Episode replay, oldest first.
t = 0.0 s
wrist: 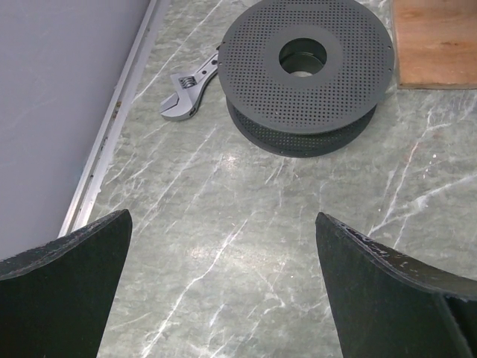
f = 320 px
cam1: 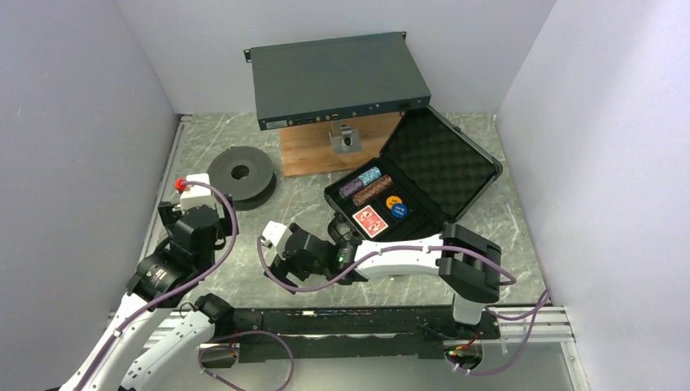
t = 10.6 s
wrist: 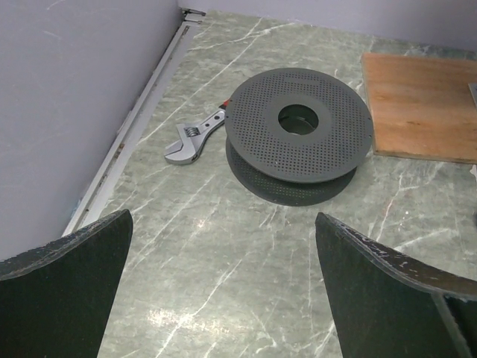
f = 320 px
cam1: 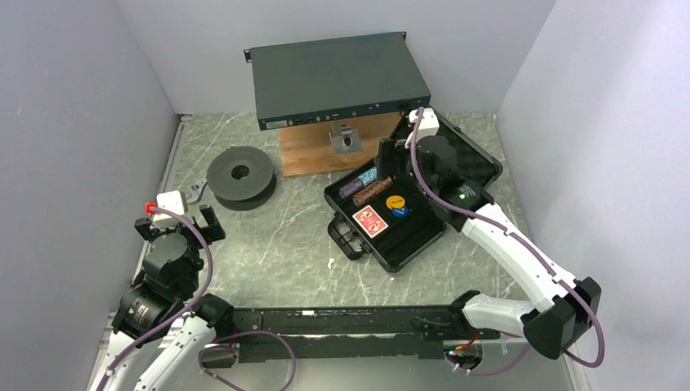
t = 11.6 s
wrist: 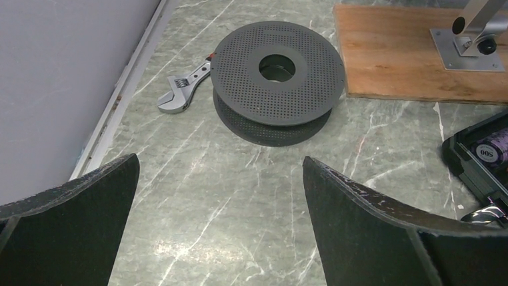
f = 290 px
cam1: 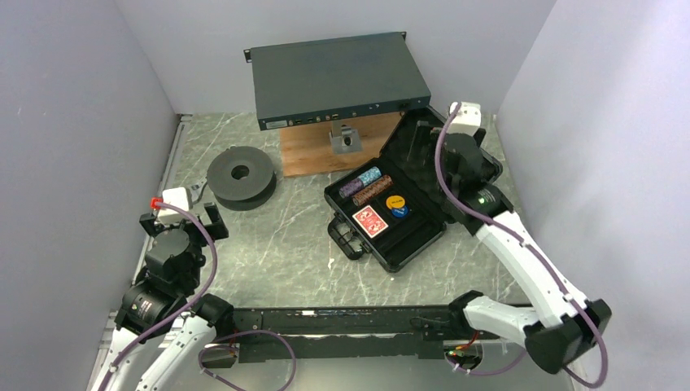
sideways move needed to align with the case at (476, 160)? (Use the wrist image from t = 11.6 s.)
right by 32.3 centimetres
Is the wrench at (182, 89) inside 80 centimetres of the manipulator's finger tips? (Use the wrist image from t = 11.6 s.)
yes
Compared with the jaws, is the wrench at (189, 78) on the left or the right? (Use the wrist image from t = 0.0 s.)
left
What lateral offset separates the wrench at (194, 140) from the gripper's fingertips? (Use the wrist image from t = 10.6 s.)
left by 5.7 centimetres
